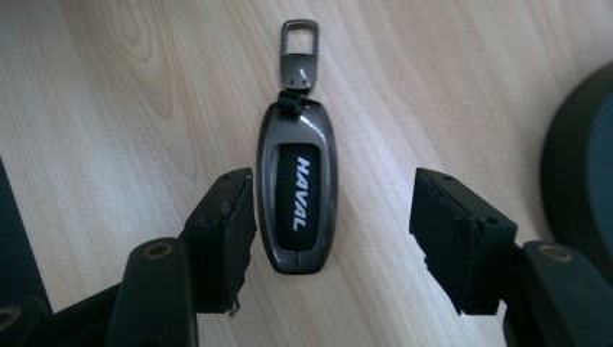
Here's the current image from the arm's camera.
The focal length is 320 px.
Tell me which of the spot at pixel (453, 217) and the spot at pixel (372, 140) sits nearer to the lens.
[A] the spot at pixel (372, 140)
[B] the spot at pixel (453, 217)
[B]

Please tell me the depth of the spot at pixel (46, 93) as seen from the camera.
[A] 7.2in
[B] 11.4in
[A]

What's the depth to the spot at pixel (339, 84)?
[A] 3.3in
[B] 7.0in
[C] 14.8in
[B]

Tell me if the spot at pixel (116, 88) is nearer to the camera than 20in.
[A] No
[B] Yes
[B]

